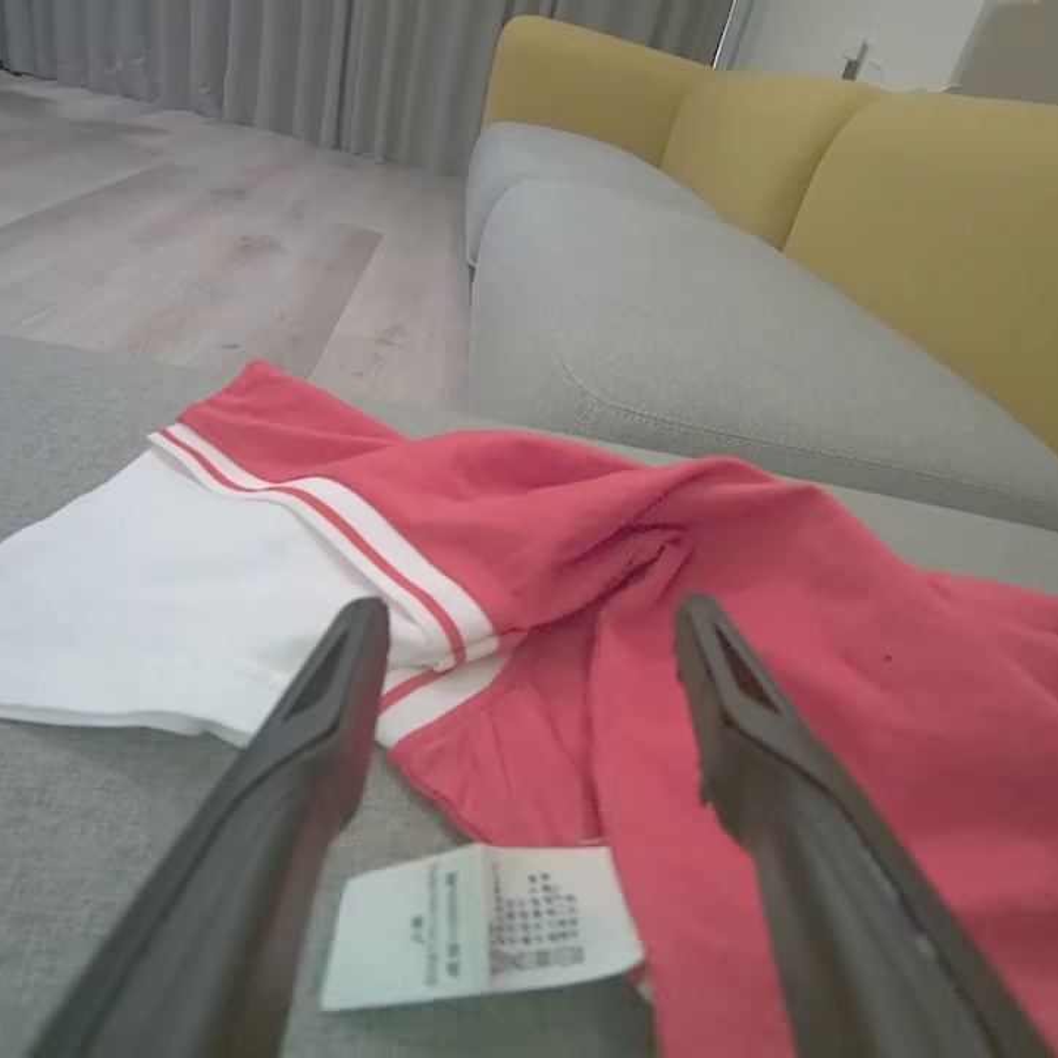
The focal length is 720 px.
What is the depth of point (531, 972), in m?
0.14
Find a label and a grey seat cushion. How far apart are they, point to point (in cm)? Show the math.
Label: pixel (475, 920), depth: about 14.2 cm
Grey seat cushion: pixel (719, 351), depth: about 63.8 cm
Gap in the image plane: about 31.6 cm
Depth gap = 63.8 - 14.2 = 49.6 cm
Total distance = sqrt(gap in the image plane^2 + depth gap^2) = sqrt(31.6^2 + 49.6^2) = 58.8 cm
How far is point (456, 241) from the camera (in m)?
2.27
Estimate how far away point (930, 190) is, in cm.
107.6
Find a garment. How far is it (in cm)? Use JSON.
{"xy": [908, 706], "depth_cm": 18.6}
